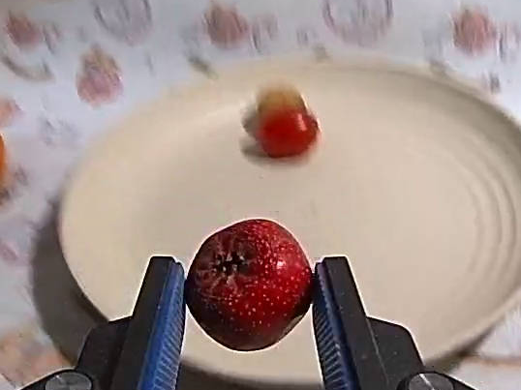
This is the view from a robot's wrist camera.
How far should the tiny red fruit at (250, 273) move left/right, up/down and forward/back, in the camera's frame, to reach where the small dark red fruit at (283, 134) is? 1.5 cm right, 2.4 cm up, 15.2 cm forward.
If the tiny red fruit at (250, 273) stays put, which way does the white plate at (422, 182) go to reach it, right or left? Left.
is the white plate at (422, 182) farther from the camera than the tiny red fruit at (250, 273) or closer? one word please Farther.
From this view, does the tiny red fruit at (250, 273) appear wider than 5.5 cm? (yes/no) No.
